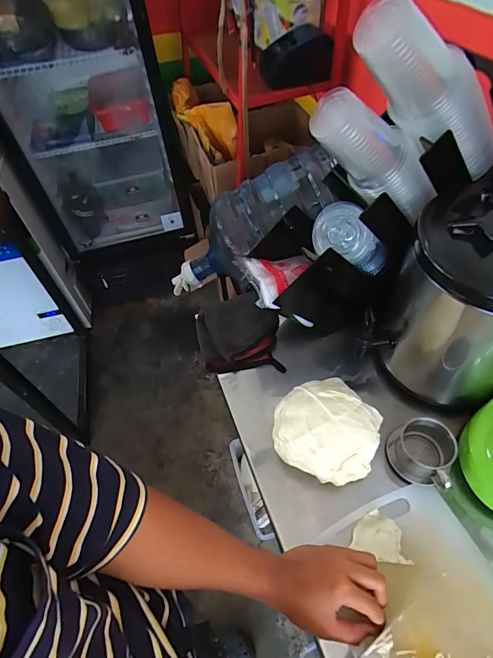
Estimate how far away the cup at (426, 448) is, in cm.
55.4
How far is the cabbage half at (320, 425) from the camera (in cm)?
56.9
